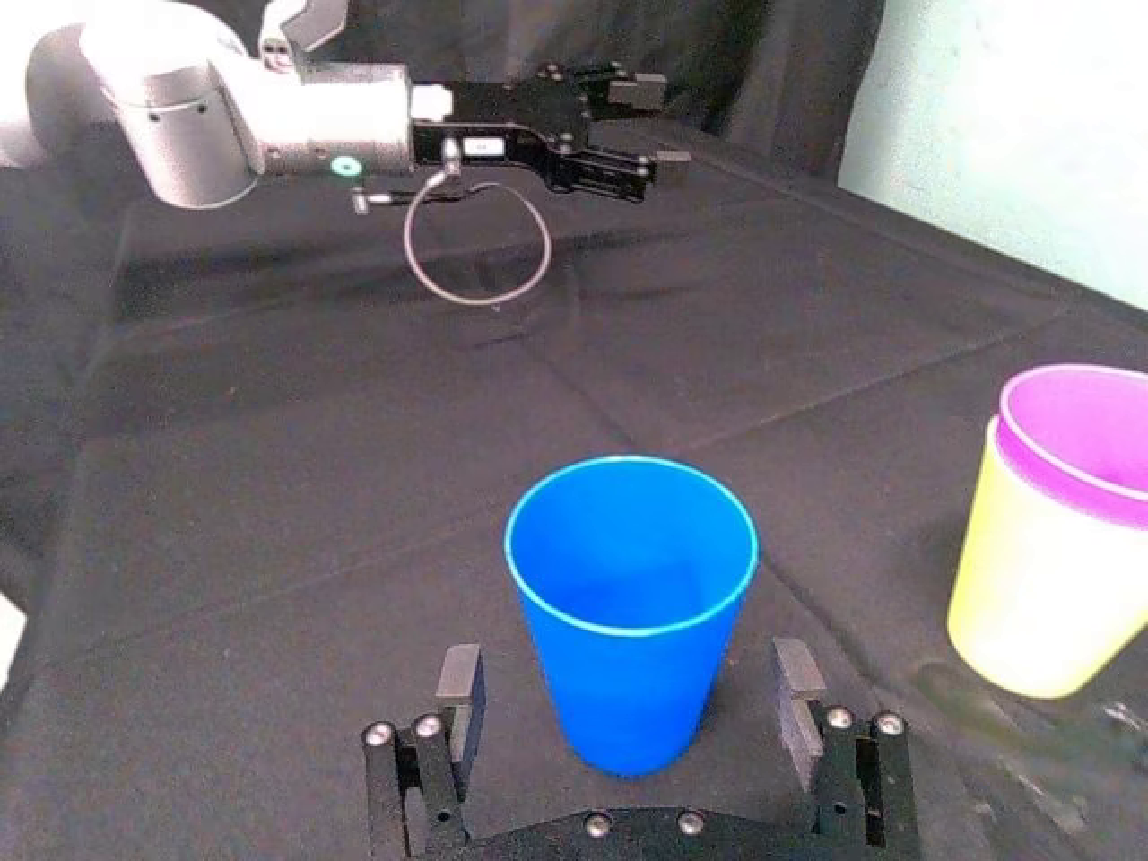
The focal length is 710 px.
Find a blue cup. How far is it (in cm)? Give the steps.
Position in the image: (632, 551)
Endpoints: (604, 458), (691, 737)
Size in the image = √((691 − 604)² + (737 − 458)²) = 292 px
Physical size ≈ 8.6 cm
Distance from the camera = focal length × physical size ÷ size in the image = 710 × 8.6 ÷ 292 = 20.9 cm
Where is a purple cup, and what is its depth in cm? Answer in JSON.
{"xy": [1073, 420], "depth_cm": 22.1}
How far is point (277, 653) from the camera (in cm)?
25.3
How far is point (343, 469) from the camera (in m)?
0.338
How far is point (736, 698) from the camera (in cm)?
23.2
